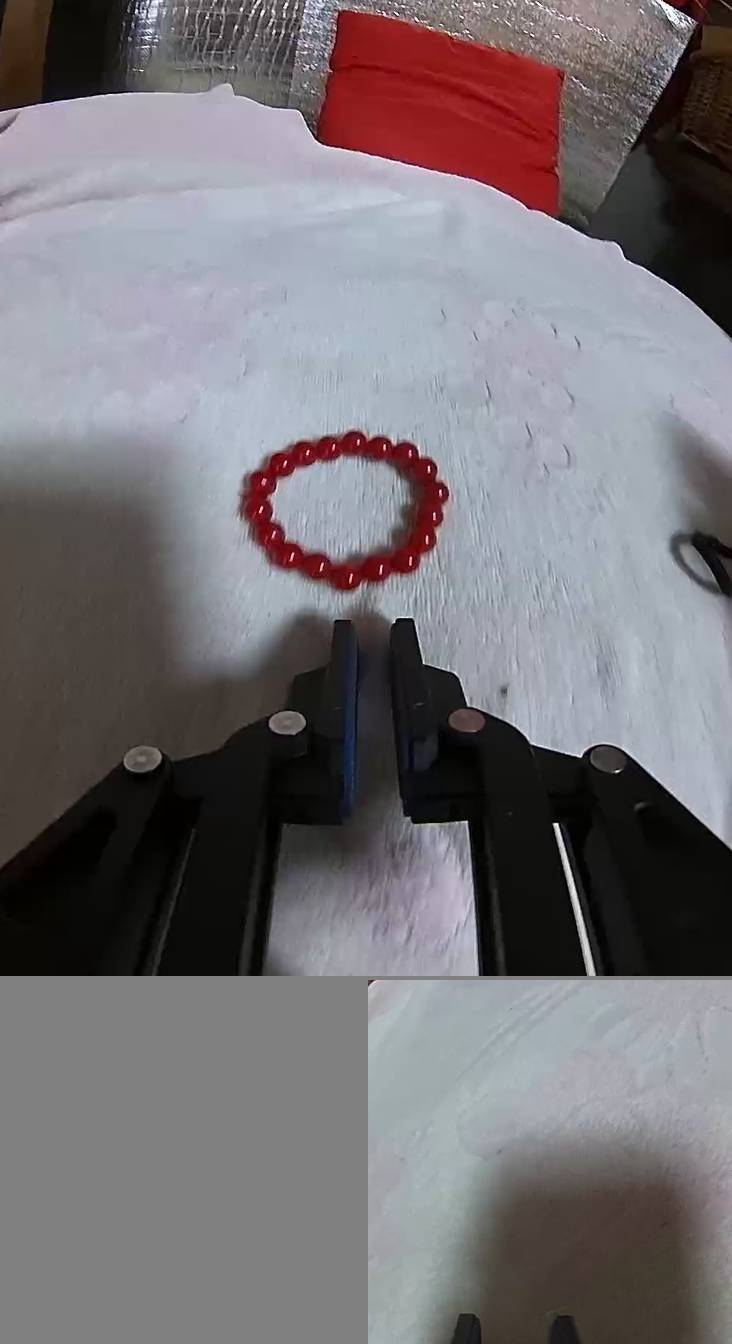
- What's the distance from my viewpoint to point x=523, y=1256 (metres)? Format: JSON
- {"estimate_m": 0.167}
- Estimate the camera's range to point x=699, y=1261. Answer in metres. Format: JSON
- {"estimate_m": 0.131}
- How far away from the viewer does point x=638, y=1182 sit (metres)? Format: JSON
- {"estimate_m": 0.158}
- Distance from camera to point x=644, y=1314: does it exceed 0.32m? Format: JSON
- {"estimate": false}
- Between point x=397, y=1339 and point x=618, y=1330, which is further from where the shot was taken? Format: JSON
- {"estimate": "point x=397, y=1339"}
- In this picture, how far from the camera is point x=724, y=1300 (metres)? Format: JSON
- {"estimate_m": 0.120}
